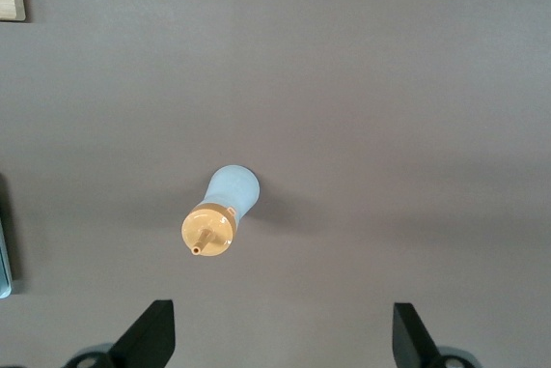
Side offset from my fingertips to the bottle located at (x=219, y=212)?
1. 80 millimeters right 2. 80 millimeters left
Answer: 2
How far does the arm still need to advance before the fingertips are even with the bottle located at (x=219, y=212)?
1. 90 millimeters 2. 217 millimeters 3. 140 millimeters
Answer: 2
